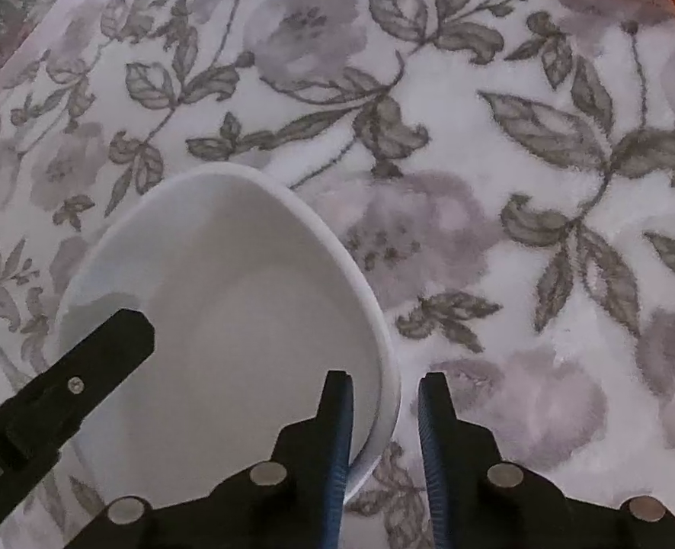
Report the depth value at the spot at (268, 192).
13.0 centimeters
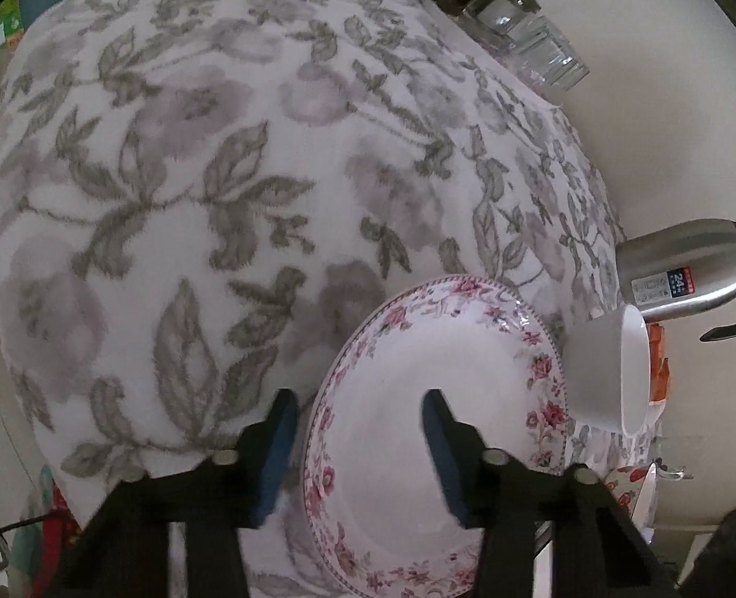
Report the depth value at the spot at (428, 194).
19.0 centimeters
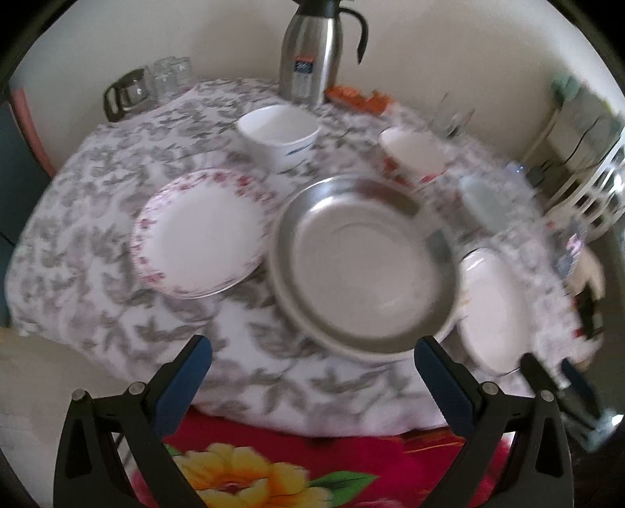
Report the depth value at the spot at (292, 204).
26.7 centimeters
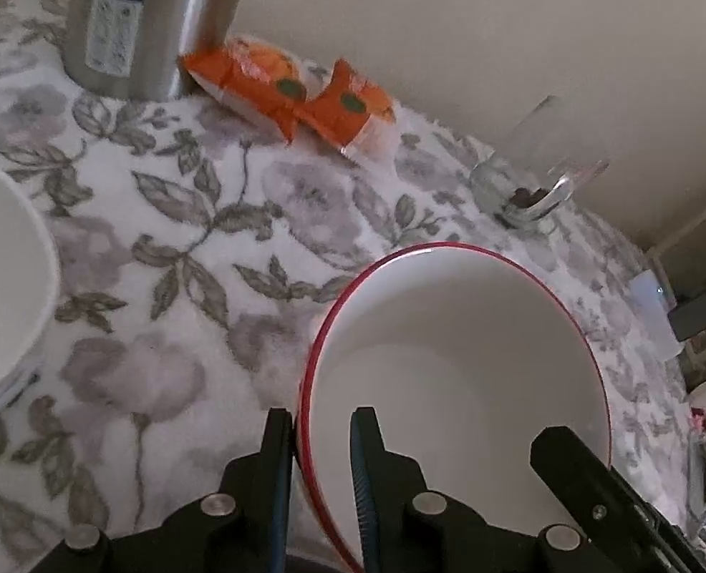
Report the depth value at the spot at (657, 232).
61.5 centimeters
